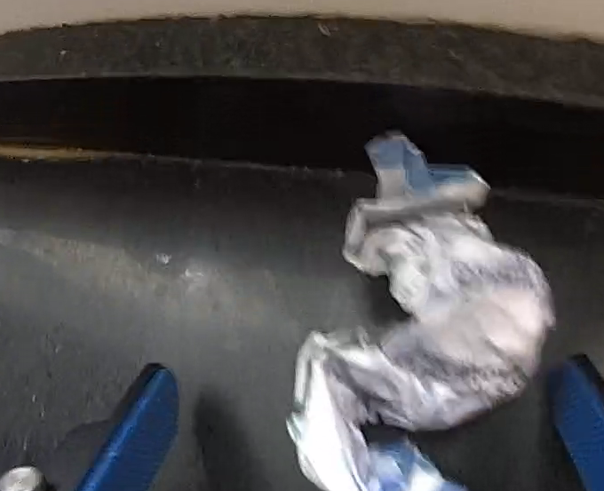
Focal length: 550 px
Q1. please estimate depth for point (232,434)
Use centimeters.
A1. about 12.0 cm

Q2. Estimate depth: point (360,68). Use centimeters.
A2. about 10.2 cm

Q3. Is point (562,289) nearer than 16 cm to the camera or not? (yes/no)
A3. yes

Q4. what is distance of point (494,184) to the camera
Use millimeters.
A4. about 125 mm

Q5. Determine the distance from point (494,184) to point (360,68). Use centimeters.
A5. about 4.6 cm

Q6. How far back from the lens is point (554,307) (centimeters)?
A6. about 11.4 cm

